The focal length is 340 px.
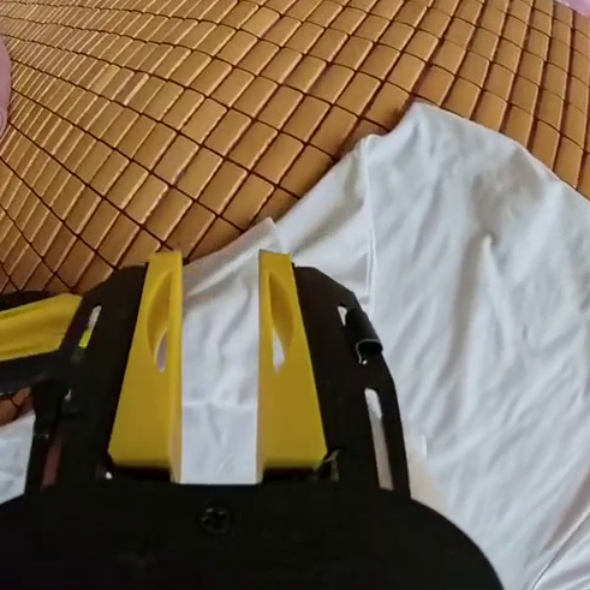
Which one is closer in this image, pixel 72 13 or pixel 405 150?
pixel 405 150

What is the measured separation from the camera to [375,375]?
0.268 ft

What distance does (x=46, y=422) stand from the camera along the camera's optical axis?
0.056 m

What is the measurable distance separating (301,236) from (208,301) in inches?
2.83

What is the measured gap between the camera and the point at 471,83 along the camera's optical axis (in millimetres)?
222

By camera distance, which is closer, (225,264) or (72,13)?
(225,264)

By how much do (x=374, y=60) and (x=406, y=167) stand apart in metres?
0.102

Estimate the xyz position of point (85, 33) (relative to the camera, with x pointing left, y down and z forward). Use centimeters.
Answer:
(24.0, -32.1, 27.6)

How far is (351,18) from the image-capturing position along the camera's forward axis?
24.2 centimetres

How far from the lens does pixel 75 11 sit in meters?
0.287

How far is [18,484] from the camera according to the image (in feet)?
0.723

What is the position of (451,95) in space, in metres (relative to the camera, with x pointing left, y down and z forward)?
(-0.129, -0.145, 0.223)

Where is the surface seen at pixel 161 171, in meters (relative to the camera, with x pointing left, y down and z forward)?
(0.102, -0.096, 0.237)

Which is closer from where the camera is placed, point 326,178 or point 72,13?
point 326,178

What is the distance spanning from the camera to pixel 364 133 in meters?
0.226

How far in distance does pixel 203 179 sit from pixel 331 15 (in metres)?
0.200

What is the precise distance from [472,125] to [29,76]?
0.492m

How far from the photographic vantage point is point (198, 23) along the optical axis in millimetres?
254

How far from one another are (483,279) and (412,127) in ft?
0.356

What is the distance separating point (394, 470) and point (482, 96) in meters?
0.273

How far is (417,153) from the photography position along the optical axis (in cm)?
21.3
